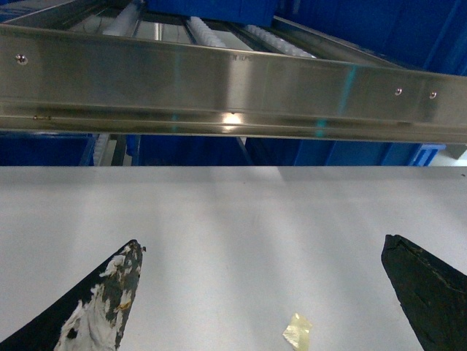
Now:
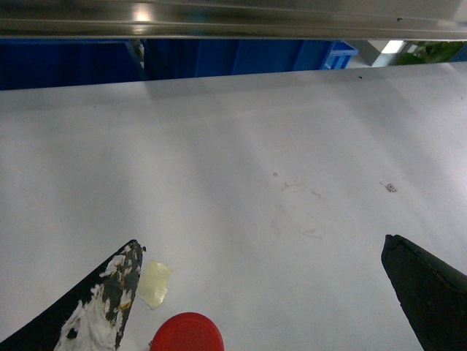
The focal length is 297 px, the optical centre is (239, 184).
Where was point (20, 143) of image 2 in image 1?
[197, 206]
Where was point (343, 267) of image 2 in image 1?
out of view
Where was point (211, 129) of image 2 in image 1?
[333, 209]
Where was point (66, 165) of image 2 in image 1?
[228, 226]
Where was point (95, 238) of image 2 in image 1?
[252, 286]
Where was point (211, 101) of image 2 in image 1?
[331, 186]
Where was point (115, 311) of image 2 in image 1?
on the gripper
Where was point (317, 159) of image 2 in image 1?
[429, 247]
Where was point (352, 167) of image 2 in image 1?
[465, 259]
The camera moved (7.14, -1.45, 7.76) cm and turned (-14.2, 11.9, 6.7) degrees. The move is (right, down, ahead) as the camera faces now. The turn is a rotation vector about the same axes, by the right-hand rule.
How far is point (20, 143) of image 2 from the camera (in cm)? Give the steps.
Same point in image 1: (197, 206)
Lens distortion: small
Corrected for the turn = (197, 206) rotated by (14.2, -11.9, -6.7) degrees = (129, 140)
Parallax in x = 129 - 20 = 109 px
Pixels from centre = 129 - 239 = -110 px
Depth = (focal length * move right - pixels from centre * move ahead) / parallax = (297 * 7.14 - (-110) * 7.76) / 109 = (2120.58 - (-853.6)) / 109 = 2974.18 / 109 = 27.3 cm
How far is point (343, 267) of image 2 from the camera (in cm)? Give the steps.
Same point in image 1: out of view, so can't triangulate
Depth by eye: about 27.8 cm
